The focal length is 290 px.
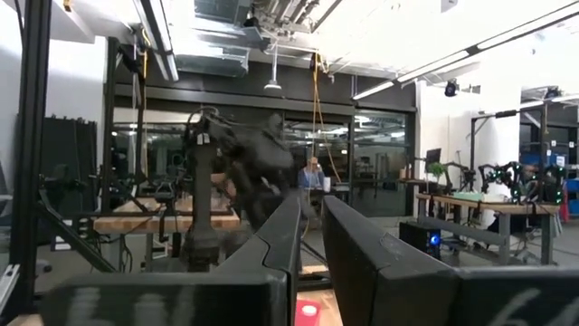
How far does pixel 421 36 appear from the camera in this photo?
13.537 feet

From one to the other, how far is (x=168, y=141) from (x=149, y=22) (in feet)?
7.174

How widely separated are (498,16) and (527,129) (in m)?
1.930

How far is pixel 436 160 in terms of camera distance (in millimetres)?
3888

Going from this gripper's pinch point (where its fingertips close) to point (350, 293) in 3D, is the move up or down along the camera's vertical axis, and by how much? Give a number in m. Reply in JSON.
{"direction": "down", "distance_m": 0.018}

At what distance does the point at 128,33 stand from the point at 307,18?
7.894 ft

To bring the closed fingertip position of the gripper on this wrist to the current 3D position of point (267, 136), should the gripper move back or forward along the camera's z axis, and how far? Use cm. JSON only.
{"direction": "forward", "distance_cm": 35.8}

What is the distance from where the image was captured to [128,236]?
2.102 m

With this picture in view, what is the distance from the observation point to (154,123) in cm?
496.3

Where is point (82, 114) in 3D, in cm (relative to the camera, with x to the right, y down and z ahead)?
(-253.1, -56.5, 360.9)

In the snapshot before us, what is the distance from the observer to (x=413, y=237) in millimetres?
3393

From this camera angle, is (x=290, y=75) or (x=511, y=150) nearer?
(x=511, y=150)

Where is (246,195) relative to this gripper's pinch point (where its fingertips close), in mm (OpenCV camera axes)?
(-77, 37, 365)

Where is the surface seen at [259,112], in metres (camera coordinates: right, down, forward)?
(-0.517, -0.848, 5.269)

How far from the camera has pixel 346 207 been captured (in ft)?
0.320

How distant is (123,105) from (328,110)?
137.15 inches

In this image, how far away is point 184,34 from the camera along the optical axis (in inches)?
157.67

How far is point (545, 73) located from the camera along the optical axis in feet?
14.453

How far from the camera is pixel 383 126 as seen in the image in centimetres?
567.8

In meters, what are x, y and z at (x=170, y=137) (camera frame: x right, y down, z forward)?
(-1.981, -0.392, 4.967)

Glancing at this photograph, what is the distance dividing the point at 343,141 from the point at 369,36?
1.905m

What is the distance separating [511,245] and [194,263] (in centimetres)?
348.2

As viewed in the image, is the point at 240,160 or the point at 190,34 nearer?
the point at 240,160

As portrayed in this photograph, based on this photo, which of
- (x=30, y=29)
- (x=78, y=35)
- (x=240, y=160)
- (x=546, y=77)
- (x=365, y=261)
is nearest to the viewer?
(x=365, y=261)

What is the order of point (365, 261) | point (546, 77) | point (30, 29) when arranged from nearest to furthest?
point (365, 261) → point (30, 29) → point (546, 77)

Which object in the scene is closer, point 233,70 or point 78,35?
point 78,35

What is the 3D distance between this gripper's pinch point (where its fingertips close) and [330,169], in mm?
5325
